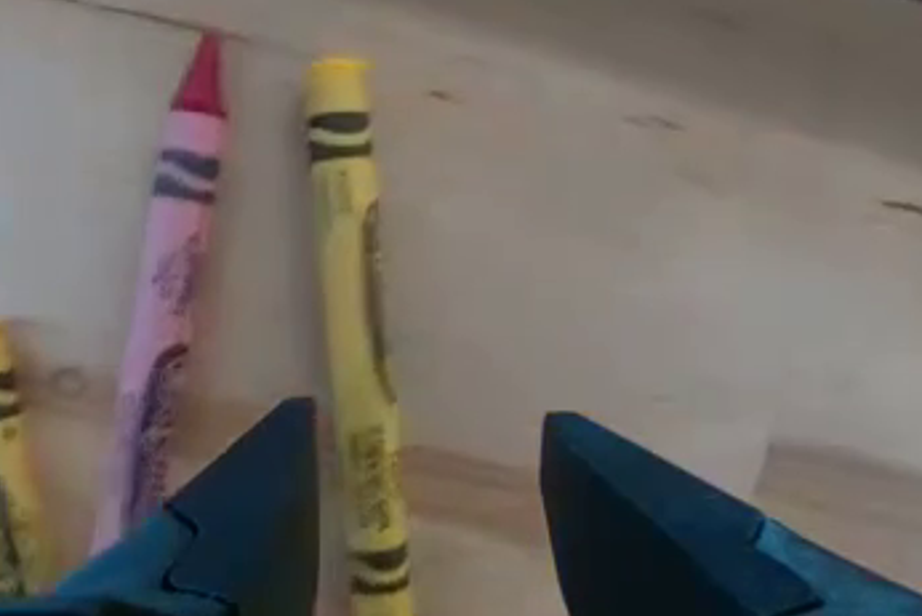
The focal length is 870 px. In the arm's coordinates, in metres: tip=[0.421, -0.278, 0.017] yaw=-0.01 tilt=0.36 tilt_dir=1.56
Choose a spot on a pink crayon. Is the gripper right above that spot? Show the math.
Pink crayon: at (169, 270)
Spot straight below the gripper: (440, 417)
Error right in the picture ≈ -0.039 m
Error up in the picture ≈ 0.022 m
Picture right, in the arm's axes = (cos(yaw), sin(yaw)) = (cos(-0.01), sin(-0.01)) = (1.000, -0.010)
Picture up, in the arm's axes = (-sin(yaw), cos(yaw)) = (0.010, 1.000)
Move = error right × picture right + error up × picture up = -0.039 × (1.000, -0.010) + 0.022 × (0.010, 1.000) = (-0.039, 0.022) m
Goal = tip + move = (0.421, -0.278) + (-0.039, 0.022) = (0.382, -0.256) m
Distance to move = √((-0.039)² + 0.022²) = 0.045 m
Lined up (within 0.02 m)? 0.045 ≥ 0.02, so no
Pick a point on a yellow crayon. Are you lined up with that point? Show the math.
Yellow crayon: at (355, 348)
Spot straight below the gripper: (440, 417)
Error right in the picture ≈ -0.012 m
Error up in the picture ≈ 0.011 m
Picture right, in the arm's axes = (cos(yaw), sin(yaw)) = (cos(-0.01), sin(-0.01)) = (1.000, -0.010)
Picture up, in the arm's axes = (-sin(yaw), cos(yaw)) = (0.010, 1.000)
Move = error right × picture right + error up × picture up = -0.012 × (1.000, -0.010) + 0.011 × (0.010, 1.000) = (-0.012, 0.011) m
Goal = tip + move = (0.421, -0.278) + (-0.012, 0.011) = (0.409, -0.267) m
Distance to move = √((-0.012)² + 0.011²) = 0.016 m
Lined up (within 0.02 m)? 0.016 < 0.02, so yes
